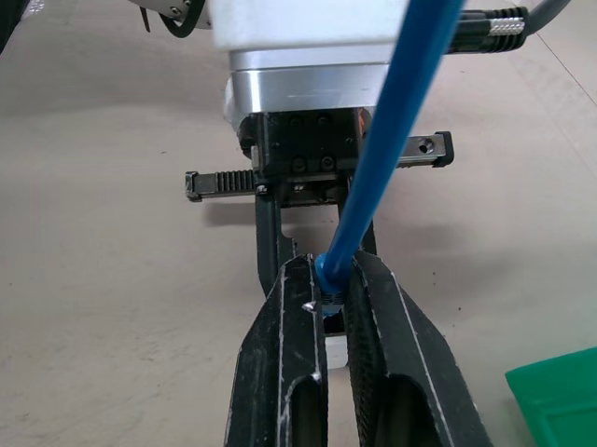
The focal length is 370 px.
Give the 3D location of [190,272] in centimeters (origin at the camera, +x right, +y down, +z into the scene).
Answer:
(-4.4, 2.1, 15.7)

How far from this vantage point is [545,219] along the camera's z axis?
0.186 m

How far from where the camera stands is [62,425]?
12.5cm

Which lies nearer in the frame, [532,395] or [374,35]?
[374,35]

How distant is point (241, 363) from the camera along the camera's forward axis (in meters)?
0.063

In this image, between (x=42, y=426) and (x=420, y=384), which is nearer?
(x=420, y=384)

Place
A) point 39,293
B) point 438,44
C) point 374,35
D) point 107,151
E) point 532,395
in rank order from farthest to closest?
point 107,151 → point 39,293 → point 532,395 → point 374,35 → point 438,44

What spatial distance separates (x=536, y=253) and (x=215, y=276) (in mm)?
151

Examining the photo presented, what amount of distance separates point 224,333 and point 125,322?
0.039m

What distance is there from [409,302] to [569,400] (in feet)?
0.253

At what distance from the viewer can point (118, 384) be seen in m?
0.133

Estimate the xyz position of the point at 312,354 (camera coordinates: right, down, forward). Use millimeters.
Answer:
(3, 22, 60)

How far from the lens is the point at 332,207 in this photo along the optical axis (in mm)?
175

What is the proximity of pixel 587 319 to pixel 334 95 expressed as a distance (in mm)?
153

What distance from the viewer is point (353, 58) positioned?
0.090m

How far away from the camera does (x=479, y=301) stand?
0.159 m

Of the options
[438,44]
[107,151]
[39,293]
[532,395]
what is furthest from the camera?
[107,151]

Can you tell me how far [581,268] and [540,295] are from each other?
29 mm

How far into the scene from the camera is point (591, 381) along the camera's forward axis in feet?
0.342

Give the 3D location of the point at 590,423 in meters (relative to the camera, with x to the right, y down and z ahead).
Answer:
(0.084, 0.057, 0.103)

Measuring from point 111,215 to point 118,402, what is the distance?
8.0cm

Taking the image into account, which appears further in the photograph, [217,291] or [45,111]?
[45,111]

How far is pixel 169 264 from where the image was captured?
158mm
